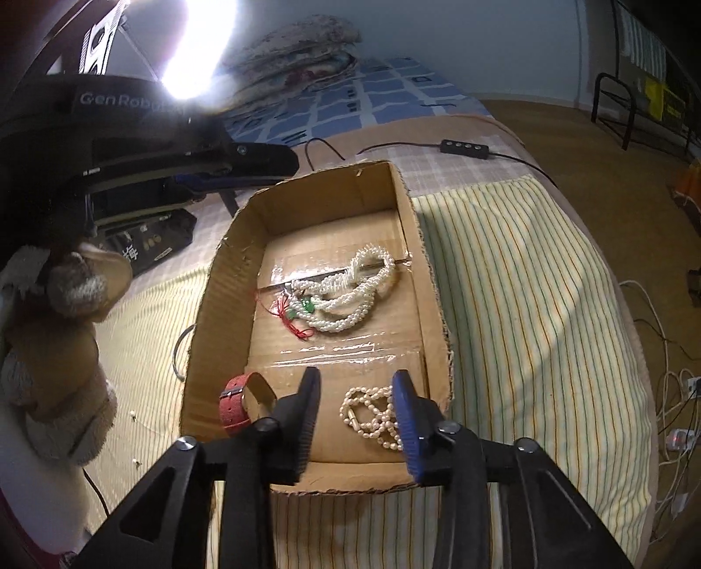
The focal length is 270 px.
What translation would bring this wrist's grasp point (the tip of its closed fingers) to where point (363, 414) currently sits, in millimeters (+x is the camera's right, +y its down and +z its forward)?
(6, 40, 46)

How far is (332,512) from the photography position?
150 mm

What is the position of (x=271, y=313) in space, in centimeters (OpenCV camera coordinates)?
(-7.7, 0.9, 24.6)

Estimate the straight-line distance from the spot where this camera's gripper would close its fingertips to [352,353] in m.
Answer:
0.075

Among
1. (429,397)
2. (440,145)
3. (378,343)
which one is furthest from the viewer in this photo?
(440,145)

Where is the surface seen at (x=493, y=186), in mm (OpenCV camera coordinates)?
(156, -132, 251)

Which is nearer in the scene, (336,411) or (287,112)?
(336,411)

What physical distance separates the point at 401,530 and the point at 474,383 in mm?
116

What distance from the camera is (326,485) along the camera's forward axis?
0.116 metres

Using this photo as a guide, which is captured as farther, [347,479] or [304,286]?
[304,286]

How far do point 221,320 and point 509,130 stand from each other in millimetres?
511

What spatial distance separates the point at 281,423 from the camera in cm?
8.4

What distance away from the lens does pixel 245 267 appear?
25.8cm

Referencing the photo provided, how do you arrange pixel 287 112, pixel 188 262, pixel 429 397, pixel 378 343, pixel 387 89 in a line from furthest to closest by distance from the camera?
pixel 287 112
pixel 387 89
pixel 188 262
pixel 378 343
pixel 429 397

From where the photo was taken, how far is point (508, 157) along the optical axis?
0.896 feet

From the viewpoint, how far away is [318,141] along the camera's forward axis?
0.435 metres

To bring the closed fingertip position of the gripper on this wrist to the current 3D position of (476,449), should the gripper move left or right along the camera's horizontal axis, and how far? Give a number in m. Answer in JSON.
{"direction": "right", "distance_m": 0.036}

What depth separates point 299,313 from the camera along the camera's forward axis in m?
0.229

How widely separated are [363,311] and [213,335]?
0.126 m

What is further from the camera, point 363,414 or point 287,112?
point 287,112

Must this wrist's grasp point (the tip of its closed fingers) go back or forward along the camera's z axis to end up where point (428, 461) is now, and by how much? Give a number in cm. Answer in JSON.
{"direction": "back", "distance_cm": 6.1}

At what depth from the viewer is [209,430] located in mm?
166

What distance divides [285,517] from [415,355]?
162 millimetres

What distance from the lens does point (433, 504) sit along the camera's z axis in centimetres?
13.8

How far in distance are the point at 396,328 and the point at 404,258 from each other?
0.216ft

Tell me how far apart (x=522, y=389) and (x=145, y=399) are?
394mm

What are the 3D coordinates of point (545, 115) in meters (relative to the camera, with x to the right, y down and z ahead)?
(1.060, -1.043, 0.915)
